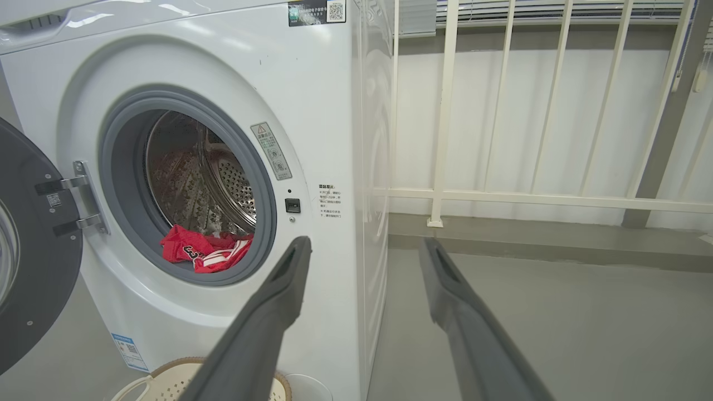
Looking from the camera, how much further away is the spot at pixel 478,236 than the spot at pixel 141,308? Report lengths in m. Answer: 0.644
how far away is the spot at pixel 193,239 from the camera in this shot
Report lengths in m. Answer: 0.544
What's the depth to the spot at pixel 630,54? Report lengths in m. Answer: 0.987
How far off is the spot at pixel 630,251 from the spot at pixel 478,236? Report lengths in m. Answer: 0.568
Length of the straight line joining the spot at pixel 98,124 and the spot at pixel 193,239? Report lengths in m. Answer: 0.243
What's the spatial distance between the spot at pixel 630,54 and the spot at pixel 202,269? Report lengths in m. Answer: 1.615
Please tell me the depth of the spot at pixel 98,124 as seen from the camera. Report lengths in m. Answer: 0.426
